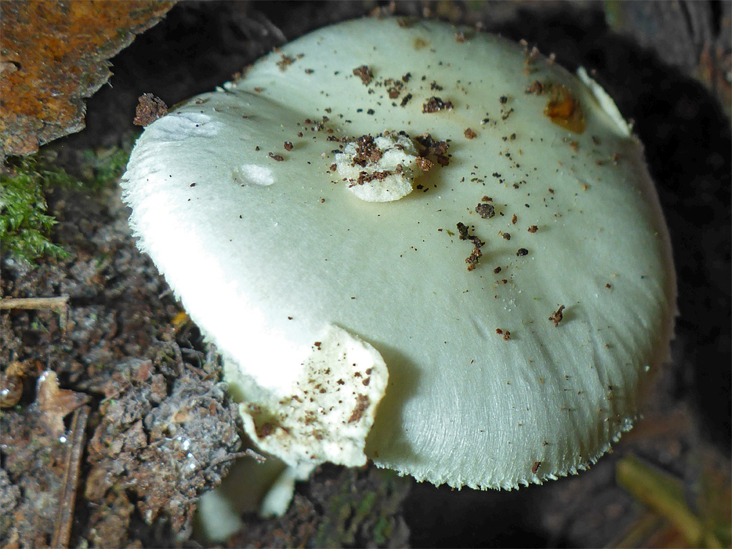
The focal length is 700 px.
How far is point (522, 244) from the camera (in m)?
0.085
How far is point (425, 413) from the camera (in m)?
0.076
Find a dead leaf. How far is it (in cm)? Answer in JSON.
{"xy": [55, 402], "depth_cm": 8.9}
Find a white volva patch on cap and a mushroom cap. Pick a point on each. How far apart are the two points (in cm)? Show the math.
White volva patch on cap: at (320, 403), depth ≈ 7.5 cm
Mushroom cap: at (412, 255), depth ≈ 7.9 cm
Gap across the image ≈ 1.9 cm
Depth gap = 7.9 - 7.5 = 0.4 cm
Distance = √(gap across the image² + depth gap²) = √(1.9² + 0.4²) = 1.9 cm
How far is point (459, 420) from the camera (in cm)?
7.6
